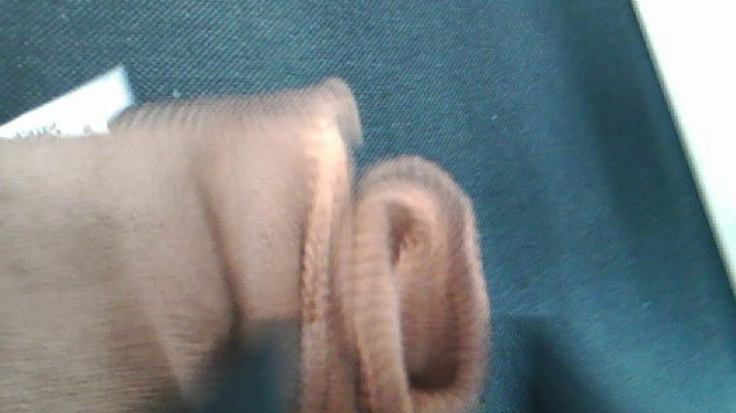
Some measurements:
**Question:** For a student exercise: find the displacement, in the gripper frame, from the fingertips to the small white tag at pixel x=82, y=110. [inches] Round it. Tell me briefly.
**Answer:** It needs 4 in to the left, 1 in up and 4 in forward.

